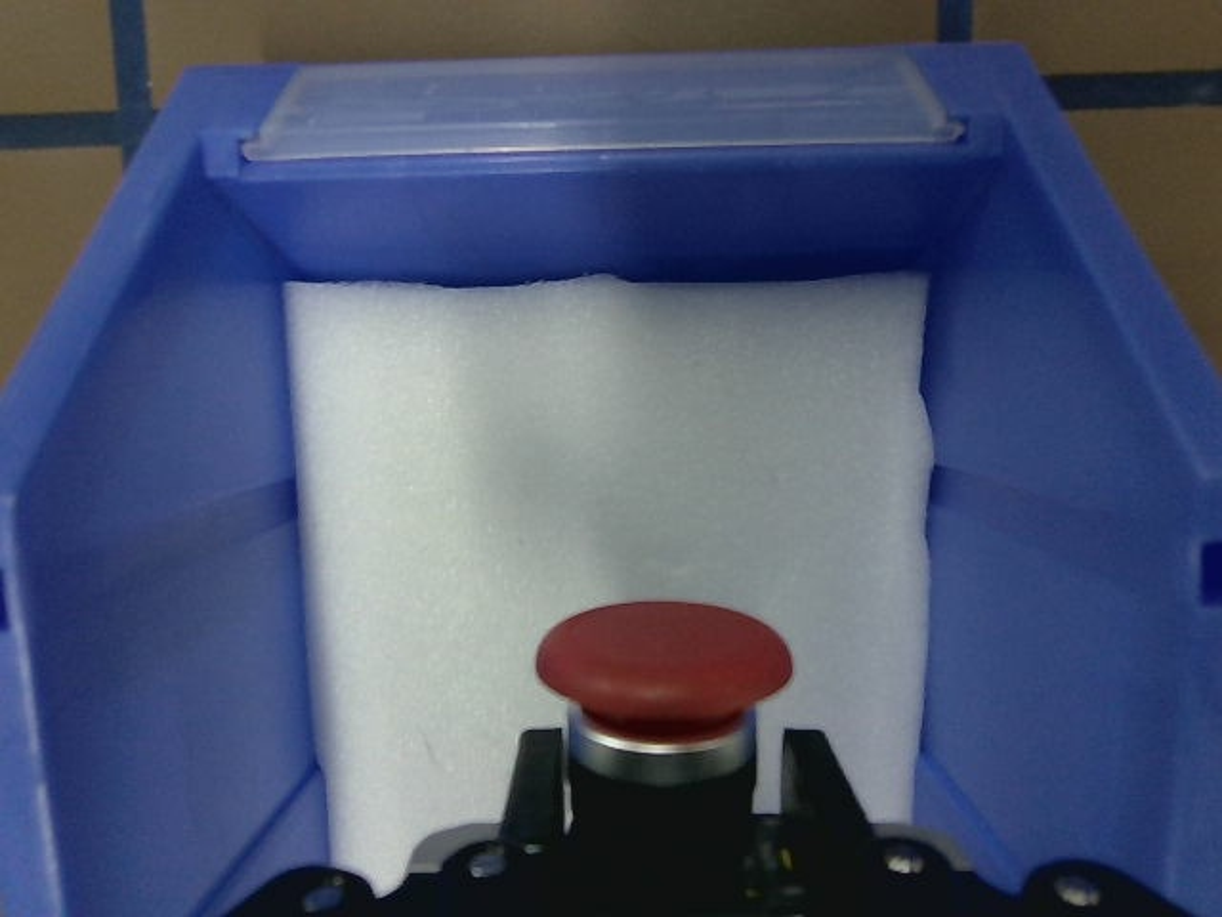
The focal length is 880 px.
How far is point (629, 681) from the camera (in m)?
0.141
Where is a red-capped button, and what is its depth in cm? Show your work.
Position in the image: (655, 669)
Opposite edges: (539, 671), (791, 671)
Span in pixels = 791 - 539 = 252 px
Physical span ≈ 4.2 cm
Distance from the camera = focal length * physical span / span in pixels = 880 * 4.2 / 252 = 14.7 cm
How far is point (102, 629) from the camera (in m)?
0.173
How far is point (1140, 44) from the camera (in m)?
0.249
